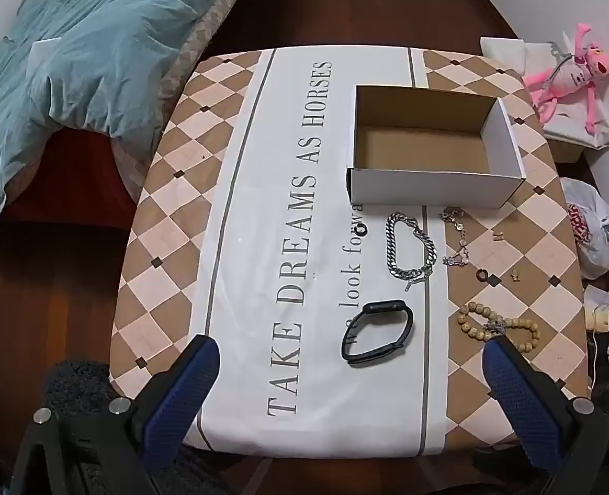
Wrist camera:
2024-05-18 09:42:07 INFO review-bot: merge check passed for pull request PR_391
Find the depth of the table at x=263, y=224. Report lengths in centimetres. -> Approximately 35.9 cm
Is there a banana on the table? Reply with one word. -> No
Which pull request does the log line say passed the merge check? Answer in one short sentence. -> The pull request that passed was PR_391.
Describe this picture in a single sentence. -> Two gripper fingers with blue pads reach toward a table with a patterned cloth, where an open box sits near several bracelets and small pieces of jewelry.
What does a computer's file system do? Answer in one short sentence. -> It organizes how files are stored and found on a drive.
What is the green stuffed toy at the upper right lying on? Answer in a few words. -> The toy is pink; it's on something white.
